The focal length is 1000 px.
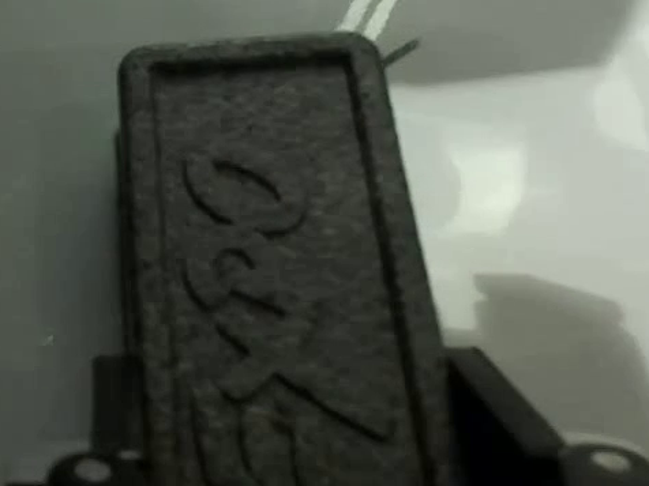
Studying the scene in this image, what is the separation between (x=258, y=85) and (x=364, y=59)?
0.021 m

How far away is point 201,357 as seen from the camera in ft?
0.538

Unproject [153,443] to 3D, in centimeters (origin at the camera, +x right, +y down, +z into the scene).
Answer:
(-2.6, 3.1, 15.1)

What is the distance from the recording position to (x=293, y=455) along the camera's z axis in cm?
15.7

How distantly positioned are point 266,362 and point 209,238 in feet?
0.084

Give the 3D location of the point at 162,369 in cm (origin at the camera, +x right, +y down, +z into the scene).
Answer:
(-2.6, 2.0, 15.9)

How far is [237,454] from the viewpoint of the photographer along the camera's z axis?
6.13 inches

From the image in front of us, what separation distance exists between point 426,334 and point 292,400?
0.025 meters

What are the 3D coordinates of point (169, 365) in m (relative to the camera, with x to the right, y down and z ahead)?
(-0.025, 0.020, 0.161)

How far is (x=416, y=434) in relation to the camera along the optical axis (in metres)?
0.164

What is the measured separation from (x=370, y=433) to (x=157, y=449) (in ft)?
0.112

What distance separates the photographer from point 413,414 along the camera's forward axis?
165mm

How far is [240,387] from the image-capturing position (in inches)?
6.35

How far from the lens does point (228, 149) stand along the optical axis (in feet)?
0.612

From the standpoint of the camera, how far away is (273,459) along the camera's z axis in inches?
6.14

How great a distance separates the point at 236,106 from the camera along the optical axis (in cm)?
19.2
